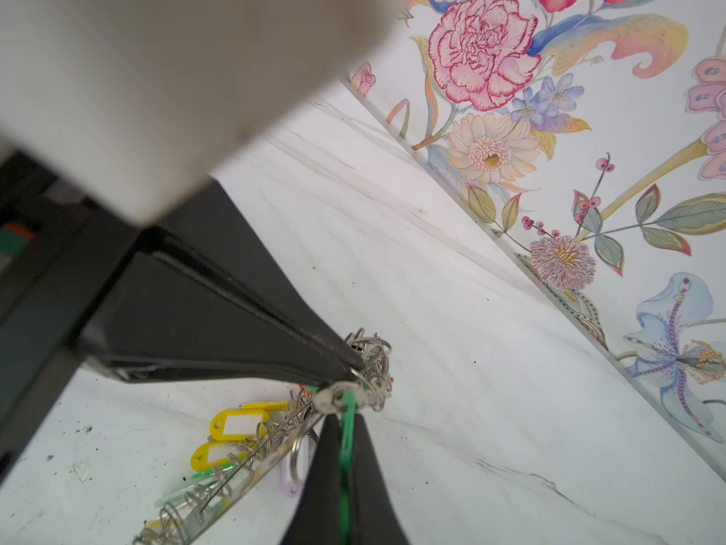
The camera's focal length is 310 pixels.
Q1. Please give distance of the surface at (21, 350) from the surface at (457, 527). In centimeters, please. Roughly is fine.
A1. My estimate is 34 cm.

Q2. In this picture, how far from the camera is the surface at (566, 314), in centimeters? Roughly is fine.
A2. Around 51 cm.

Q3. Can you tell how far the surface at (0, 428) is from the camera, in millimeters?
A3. That's 44 mm.

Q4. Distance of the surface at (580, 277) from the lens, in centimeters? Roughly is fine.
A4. Roughly 48 cm from the viewpoint.

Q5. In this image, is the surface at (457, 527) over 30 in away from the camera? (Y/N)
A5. N.

